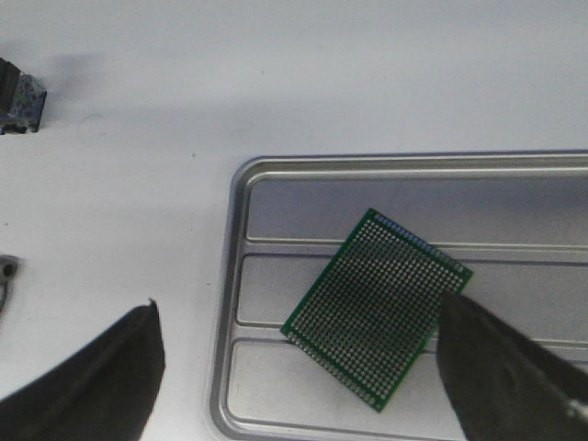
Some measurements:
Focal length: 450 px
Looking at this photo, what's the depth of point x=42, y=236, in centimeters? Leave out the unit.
27.7
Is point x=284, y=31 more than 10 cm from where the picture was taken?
Yes.
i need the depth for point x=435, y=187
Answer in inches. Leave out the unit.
9.5
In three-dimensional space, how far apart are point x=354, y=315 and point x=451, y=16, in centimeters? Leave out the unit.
19.2
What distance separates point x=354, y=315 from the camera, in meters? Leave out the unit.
0.226
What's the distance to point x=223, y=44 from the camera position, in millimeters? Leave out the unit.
304
